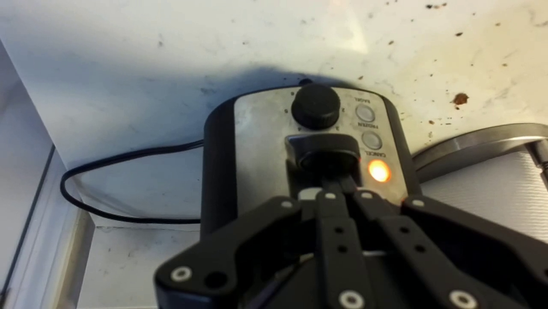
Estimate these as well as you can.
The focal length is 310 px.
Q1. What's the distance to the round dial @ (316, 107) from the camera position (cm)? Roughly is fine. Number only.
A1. 18

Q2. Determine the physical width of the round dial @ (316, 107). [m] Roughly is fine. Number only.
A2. 0.03

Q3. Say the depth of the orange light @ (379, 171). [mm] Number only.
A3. 181

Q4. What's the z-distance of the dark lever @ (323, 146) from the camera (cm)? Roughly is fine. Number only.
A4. 17

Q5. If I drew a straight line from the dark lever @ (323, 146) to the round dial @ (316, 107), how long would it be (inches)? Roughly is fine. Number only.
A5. 1

